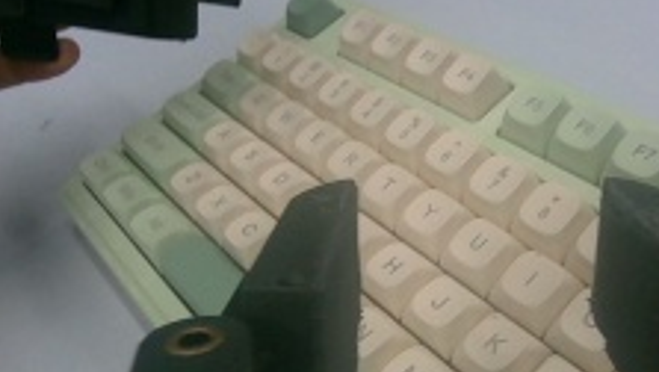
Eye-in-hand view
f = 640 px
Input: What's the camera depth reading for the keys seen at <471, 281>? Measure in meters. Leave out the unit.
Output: 0.163
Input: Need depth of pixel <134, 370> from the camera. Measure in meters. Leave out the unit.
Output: 0.071
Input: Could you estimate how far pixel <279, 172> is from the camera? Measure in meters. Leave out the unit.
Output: 0.215
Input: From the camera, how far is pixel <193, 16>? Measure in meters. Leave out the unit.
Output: 0.188
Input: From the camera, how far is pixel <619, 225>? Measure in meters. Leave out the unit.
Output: 0.088
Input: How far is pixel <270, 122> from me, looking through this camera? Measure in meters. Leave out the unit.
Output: 0.235
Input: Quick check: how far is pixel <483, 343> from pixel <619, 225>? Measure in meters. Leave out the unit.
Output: 0.066
